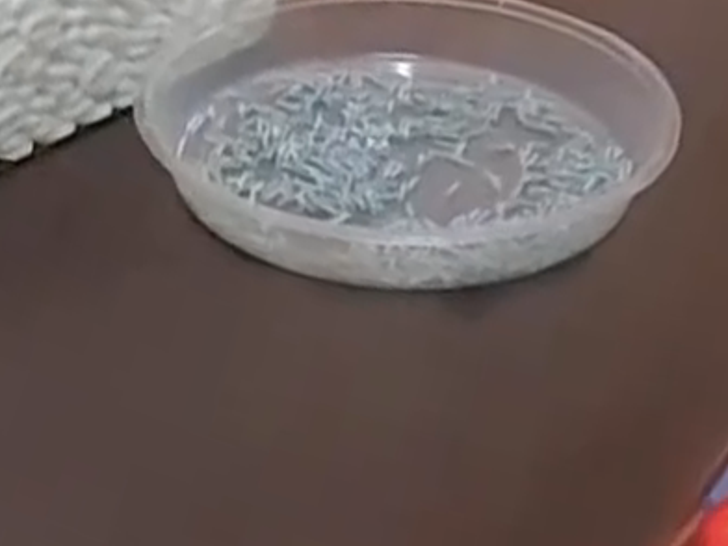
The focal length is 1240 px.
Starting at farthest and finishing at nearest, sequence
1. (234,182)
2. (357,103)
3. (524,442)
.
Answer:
(357,103) > (234,182) > (524,442)

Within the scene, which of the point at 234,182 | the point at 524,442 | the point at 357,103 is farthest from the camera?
the point at 357,103

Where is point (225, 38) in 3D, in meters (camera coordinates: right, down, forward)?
(-0.072, -0.123, 0.646)

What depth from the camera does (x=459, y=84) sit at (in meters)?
0.632

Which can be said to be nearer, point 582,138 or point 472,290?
point 472,290

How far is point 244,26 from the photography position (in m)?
0.644

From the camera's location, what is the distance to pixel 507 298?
0.492 metres

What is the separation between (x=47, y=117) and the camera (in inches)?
21.92

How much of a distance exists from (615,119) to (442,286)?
0.160 m

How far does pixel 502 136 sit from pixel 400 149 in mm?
53

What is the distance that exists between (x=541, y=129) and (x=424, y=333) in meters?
0.161

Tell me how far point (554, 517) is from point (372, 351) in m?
0.093

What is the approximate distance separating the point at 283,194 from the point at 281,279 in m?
0.062

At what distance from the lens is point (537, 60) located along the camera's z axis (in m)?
0.630

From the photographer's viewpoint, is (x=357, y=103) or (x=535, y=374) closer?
(x=535, y=374)

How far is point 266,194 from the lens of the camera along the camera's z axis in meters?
0.541

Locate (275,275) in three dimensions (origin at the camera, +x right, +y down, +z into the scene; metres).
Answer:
(-0.035, 0.001, 0.491)

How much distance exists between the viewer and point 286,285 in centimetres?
48.7

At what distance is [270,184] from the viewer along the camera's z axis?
546 mm

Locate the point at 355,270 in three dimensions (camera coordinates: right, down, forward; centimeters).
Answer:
(-0.3, -0.1, 48.7)

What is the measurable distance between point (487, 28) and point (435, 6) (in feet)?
0.101

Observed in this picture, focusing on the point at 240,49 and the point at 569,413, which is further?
the point at 240,49

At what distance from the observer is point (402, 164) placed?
564 millimetres
